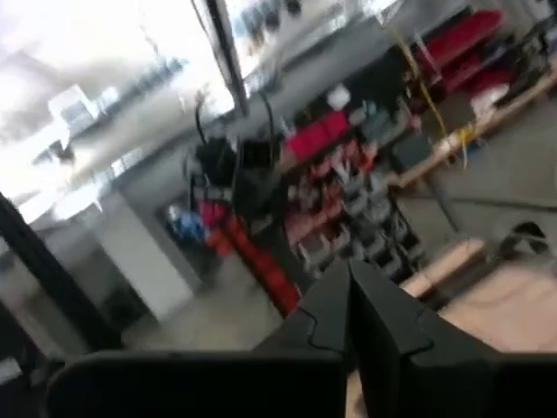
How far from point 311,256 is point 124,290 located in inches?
118.39

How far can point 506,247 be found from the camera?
2.361 feet

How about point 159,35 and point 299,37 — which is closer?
point 159,35

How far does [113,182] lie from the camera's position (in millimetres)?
4126

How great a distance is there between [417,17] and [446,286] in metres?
4.10

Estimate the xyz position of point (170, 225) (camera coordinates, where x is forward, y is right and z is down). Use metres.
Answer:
(4.339, -1.213, 0.190)

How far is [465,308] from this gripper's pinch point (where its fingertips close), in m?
0.67

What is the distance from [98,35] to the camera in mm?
3195

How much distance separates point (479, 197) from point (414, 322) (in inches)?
144.47

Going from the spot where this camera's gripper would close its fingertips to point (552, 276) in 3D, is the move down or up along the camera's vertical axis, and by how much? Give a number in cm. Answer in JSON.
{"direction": "down", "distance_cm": 7.7}

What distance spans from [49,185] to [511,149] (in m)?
4.61

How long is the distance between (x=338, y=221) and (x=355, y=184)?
0.28 meters

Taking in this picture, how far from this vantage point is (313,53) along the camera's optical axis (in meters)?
4.02

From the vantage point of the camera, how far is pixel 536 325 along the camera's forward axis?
52.5 cm

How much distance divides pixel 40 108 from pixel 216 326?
270.8cm

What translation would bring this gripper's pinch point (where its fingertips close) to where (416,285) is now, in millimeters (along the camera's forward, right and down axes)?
(747, 303, 159)

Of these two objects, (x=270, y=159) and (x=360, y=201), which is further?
(x=360, y=201)

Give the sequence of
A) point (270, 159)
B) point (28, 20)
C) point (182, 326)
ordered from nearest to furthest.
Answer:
point (270, 159), point (28, 20), point (182, 326)

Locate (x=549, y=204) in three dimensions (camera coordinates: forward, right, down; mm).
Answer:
(2578, 1980, -30)

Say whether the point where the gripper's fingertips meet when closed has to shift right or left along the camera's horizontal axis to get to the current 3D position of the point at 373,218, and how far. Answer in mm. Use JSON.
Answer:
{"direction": "right", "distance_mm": 613}

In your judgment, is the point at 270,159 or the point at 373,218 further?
the point at 373,218

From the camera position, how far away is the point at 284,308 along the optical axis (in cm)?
293.9

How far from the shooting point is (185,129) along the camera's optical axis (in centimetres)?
408.1

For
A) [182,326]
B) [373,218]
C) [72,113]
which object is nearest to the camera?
[373,218]

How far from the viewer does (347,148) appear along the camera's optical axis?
252.8 cm

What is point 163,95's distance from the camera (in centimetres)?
377.3

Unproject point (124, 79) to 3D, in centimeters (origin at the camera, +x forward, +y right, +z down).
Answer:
(360.3, -142.3, -120.5)
